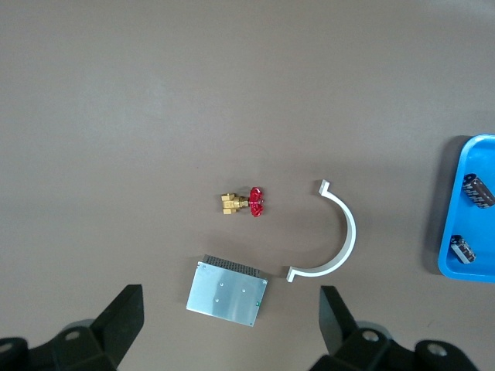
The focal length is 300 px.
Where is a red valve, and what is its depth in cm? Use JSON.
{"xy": [257, 200], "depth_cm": 51.6}
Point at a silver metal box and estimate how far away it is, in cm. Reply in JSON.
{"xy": [227, 290], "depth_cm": 54.4}
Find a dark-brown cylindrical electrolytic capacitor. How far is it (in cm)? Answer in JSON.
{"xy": [475, 188], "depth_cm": 51.8}
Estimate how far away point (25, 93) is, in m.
0.53
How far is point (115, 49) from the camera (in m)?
0.52
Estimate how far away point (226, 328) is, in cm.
59.9
